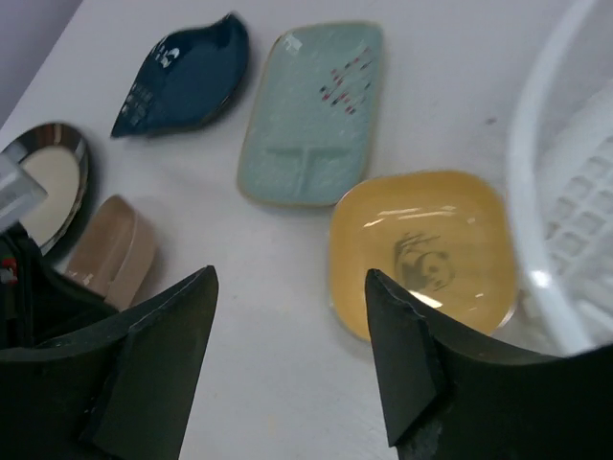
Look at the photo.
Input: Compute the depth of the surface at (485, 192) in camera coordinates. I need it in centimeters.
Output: 30.1 centimeters
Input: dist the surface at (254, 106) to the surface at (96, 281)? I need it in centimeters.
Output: 27.7 centimeters
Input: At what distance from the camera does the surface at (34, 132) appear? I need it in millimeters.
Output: 541 millimeters
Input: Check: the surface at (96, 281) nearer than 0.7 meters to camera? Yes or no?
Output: Yes
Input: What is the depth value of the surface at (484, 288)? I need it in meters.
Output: 0.293 meters
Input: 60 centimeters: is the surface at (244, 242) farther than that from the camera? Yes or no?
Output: No
